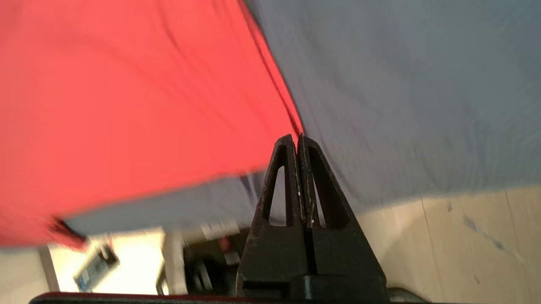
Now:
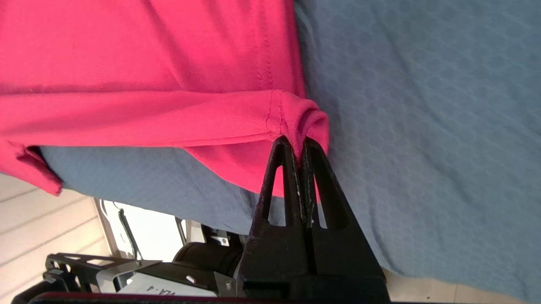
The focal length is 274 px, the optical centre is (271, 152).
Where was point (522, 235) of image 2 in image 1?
[406, 123]
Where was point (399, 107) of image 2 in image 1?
[317, 63]
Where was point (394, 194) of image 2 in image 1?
[330, 120]
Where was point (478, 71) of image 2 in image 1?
[350, 36]
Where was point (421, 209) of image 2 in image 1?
[348, 126]
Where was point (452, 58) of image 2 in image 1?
[336, 33]
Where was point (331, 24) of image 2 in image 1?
[271, 29]
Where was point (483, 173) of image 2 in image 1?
[372, 90]
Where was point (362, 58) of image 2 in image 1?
[291, 42]
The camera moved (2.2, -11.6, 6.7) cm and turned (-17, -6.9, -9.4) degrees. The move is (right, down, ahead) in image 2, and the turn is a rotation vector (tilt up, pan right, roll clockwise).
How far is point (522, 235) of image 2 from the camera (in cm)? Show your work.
In image 1: (406, 123)
Lens distortion: small
Corrected for the turn = (406, 123) rotated by (17, 6.9, 9.4) degrees = (472, 60)
Parallax in y = 60 - 235 = -175 px
Pixels from centre = 60 - 152 = -92 px
Depth = (focal length × move down - pixels from centre × move ahead) / parallax = (274 × (-11.6) - (-92) × 6.7) / (-175) = (-3178.4 - (-616.4)) / (-175) = -2562 / (-175) = 14.6 cm
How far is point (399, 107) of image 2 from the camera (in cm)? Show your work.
In image 1: (317, 63)
Lens distortion: small
Corrected for the turn = (317, 63) rotated by (17, 6.9, 9.4) degrees = (387, -31)
Parallax in y = -31 - 107 = -138 px
Pixels from centre = -31 - 152 = -183 px
Depth = (focal length × move down - pixels from centre × move ahead) / parallax = (274 × (-11.6) - (-183) × 6.7) / (-138) = (-3178.4 - (-1226.1)) / (-138) = -1952.3 / (-138) = 14.1 cm
